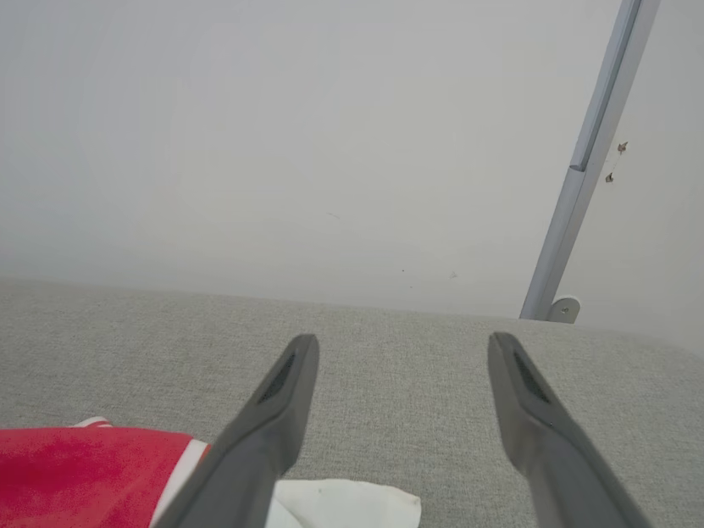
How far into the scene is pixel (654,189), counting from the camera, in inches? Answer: 19.6
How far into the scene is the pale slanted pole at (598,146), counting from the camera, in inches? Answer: 18.7
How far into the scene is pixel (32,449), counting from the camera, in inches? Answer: 7.8
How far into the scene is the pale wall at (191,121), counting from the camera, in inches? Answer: 17.3
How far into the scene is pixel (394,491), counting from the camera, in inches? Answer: 8.5
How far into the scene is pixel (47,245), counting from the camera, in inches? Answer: 20.6
